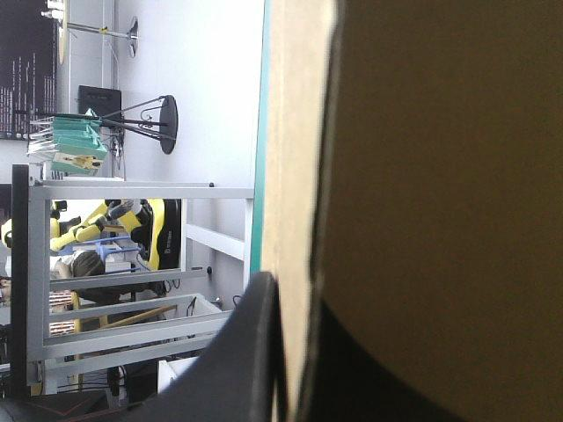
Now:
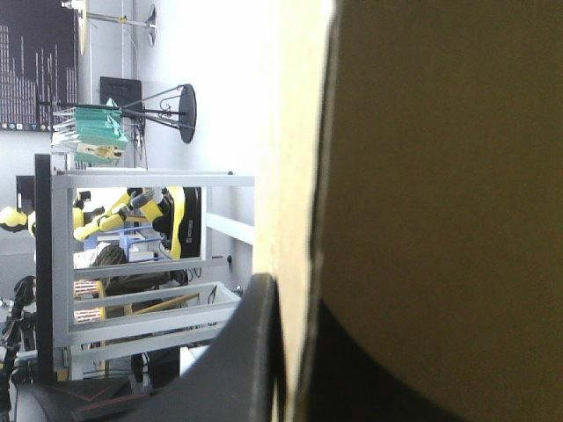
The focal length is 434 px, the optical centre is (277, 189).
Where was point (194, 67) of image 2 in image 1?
[176, 78]
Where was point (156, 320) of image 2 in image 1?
[133, 333]
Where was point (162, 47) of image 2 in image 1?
[143, 59]
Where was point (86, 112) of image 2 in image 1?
[64, 122]
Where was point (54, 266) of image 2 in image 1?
[29, 277]
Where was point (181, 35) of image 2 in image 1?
[163, 46]
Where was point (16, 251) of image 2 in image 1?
out of view
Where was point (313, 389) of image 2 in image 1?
on the gripper
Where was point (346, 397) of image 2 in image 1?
on the gripper
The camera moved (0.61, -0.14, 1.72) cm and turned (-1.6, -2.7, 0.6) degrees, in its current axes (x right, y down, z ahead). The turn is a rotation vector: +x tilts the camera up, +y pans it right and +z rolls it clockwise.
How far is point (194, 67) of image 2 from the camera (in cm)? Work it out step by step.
Same point in image 1: (176, 78)
Lens distortion: small
Corrected for the turn = (176, 78) rotated by (1.6, 2.7, -0.6) degrees = (195, 67)
Shift in x = 195 - 194 = 1 px, too small to triangulate
Estimated depth ≈ 330.9 cm
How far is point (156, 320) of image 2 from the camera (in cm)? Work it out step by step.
Same point in image 1: (133, 333)
Lens distortion: small
Corrected for the turn = (133, 333) rotated by (1.6, 2.7, -0.6) degrees = (158, 319)
Shift in x = 158 - 156 = 2 px, too small to triangulate
Estimated depth ≈ 180.7 cm
